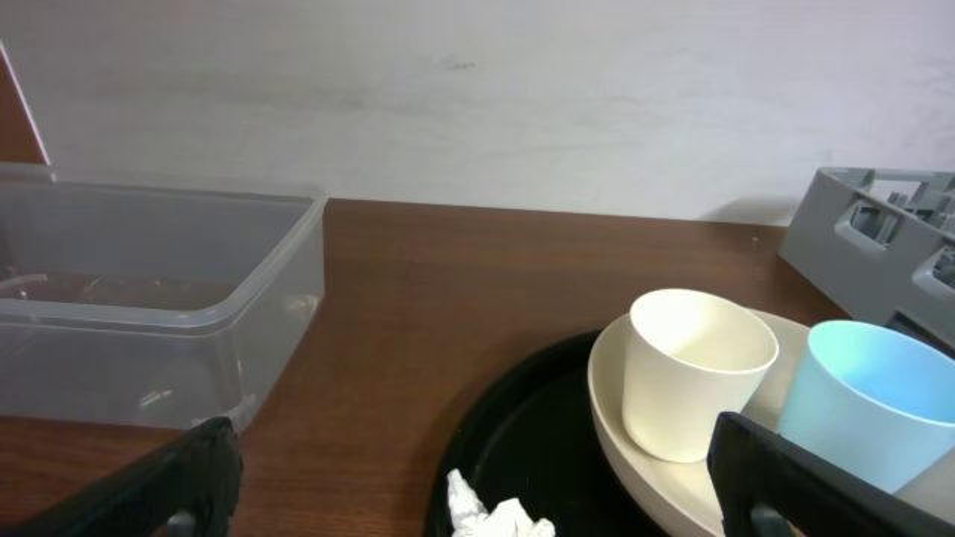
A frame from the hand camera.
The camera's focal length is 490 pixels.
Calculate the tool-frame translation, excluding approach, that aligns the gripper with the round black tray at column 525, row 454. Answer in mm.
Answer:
29 mm right, then 156 mm down
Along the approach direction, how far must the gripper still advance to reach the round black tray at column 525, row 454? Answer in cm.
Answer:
Around 14.2 cm
